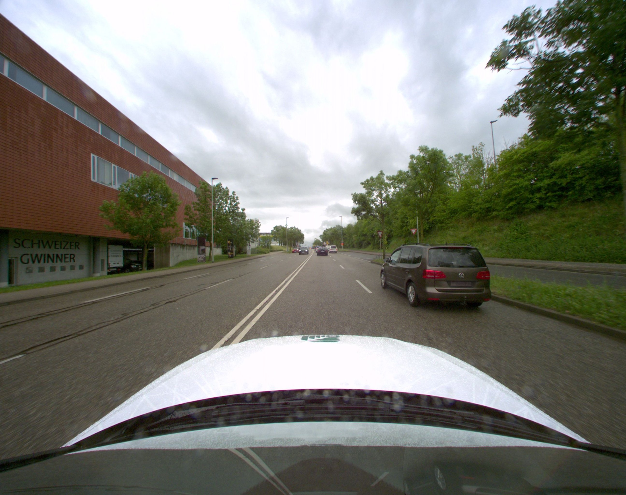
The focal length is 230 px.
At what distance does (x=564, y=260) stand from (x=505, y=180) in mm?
8425

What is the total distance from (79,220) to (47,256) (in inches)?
144

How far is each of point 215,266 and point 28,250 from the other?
13.5m

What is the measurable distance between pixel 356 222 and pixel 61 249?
209 feet

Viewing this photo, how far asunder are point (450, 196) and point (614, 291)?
906 inches

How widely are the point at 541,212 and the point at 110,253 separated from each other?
1599 inches

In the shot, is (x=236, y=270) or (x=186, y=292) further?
(x=236, y=270)

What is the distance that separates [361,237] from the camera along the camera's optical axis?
6620 cm

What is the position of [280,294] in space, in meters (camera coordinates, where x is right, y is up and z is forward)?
(-1.24, -1.58, 7.80)

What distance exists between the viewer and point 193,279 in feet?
44.2

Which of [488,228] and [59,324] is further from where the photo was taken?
[488,228]

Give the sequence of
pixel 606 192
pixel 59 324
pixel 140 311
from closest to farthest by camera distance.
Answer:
pixel 59 324
pixel 140 311
pixel 606 192

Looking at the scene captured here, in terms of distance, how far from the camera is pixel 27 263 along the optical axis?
60.4 ft

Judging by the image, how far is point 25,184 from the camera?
53.8ft

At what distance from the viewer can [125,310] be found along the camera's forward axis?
21.8ft

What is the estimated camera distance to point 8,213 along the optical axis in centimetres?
1541

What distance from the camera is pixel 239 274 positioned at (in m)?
15.2

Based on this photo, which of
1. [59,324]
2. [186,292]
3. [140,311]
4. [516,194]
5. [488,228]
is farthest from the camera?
[488,228]

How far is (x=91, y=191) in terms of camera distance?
71.3 ft

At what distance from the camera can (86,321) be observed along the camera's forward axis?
18.4ft

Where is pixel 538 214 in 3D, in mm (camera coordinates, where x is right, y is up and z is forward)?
(15896, 2230, 16804)

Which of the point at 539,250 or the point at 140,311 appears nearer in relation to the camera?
the point at 140,311

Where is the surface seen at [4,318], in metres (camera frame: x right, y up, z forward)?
(-8.51, -1.94, 6.38)
